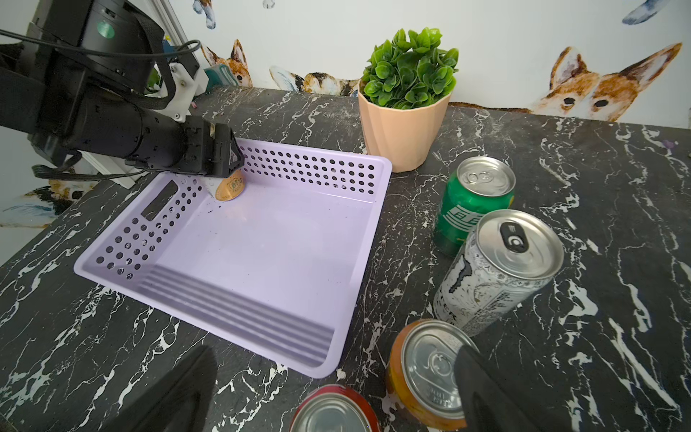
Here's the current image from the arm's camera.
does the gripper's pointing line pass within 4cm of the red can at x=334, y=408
nope
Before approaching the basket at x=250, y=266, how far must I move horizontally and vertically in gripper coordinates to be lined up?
left by 13cm, down by 13cm
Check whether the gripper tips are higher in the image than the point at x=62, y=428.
yep
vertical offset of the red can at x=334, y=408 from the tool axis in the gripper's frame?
down by 9cm
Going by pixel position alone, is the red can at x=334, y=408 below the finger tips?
yep
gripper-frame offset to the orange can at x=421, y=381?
right by 6cm, down by 7cm, forward by 4cm
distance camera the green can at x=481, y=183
25cm
